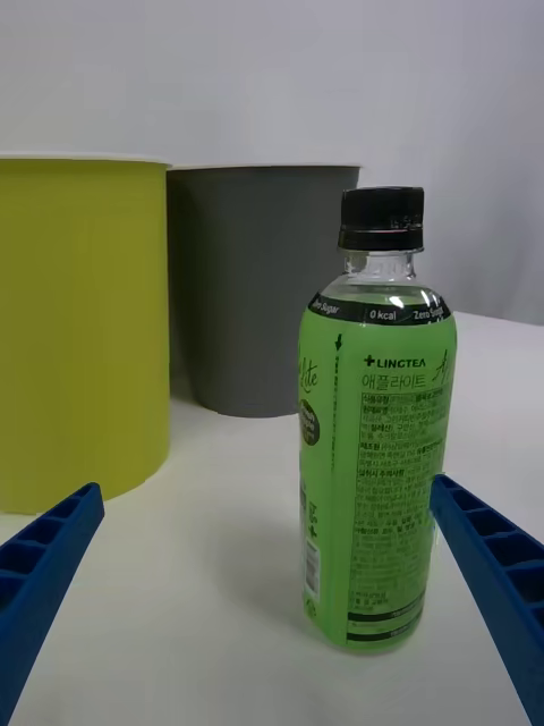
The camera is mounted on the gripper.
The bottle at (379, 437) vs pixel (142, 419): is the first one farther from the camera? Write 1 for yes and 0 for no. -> 0
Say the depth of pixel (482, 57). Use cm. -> 78.7 centimeters
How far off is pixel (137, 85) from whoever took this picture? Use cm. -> 43.1 centimeters
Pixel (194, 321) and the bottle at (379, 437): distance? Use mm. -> 292 millimeters
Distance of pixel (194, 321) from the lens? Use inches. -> 16.8 inches
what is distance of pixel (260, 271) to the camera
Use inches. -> 14.8 inches
